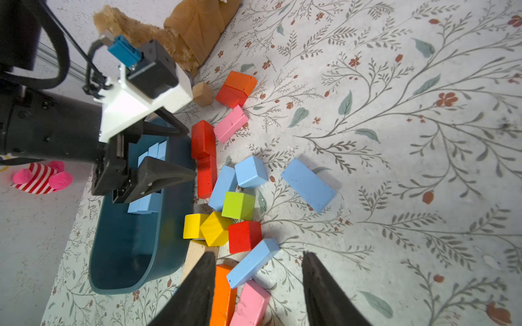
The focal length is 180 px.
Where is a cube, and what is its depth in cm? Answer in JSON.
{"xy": [251, 171], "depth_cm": 23.2}
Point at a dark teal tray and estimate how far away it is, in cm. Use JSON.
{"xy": [127, 254], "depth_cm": 31.9}
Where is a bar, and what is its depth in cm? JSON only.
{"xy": [252, 262], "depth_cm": 19.7}
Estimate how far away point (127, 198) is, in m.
0.212
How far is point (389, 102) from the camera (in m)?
0.205
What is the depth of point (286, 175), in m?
0.223
